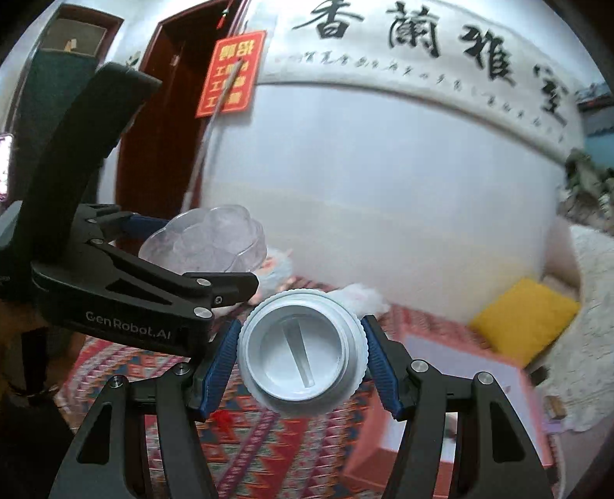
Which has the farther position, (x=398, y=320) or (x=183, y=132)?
(x=183, y=132)

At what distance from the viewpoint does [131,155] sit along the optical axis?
1.35 metres

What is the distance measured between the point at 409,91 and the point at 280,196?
2.515 ft

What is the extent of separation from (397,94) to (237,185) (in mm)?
856

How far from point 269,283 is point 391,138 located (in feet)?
2.47

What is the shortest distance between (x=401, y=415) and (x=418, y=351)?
50.1cm

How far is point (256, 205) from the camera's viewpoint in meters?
1.08

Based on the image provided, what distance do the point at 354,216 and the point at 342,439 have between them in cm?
82.3

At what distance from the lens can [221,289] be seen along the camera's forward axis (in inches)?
4.63

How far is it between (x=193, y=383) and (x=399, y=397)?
68mm

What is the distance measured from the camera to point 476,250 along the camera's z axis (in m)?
0.85

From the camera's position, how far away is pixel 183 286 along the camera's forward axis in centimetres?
9.5

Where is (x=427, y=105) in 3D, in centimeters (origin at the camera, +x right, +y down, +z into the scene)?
(52.1, -62.5, 80.8)

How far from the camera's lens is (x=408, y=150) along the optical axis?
0.87 m

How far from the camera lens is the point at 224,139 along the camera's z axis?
42.23 inches

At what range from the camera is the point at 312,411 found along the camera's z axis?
86mm

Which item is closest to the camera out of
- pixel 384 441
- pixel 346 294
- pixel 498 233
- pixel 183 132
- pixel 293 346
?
pixel 293 346

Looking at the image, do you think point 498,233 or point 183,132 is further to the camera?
point 183,132

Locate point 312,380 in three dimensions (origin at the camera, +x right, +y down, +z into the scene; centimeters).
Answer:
(0.3, 5.5, 9.0)

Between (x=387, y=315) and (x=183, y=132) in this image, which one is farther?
(x=183, y=132)

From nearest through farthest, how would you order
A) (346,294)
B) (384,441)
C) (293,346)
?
(293,346)
(384,441)
(346,294)

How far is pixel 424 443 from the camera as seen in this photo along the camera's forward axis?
40 mm

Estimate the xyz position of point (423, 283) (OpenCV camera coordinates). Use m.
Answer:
(0.499, 0.141, 0.939)
